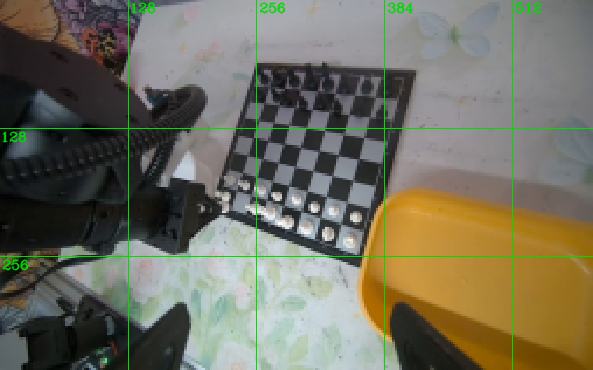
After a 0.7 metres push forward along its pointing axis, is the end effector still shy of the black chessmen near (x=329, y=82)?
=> no
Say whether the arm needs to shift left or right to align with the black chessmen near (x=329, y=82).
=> right
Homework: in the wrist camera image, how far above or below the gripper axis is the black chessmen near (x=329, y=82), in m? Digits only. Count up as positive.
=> +0.088
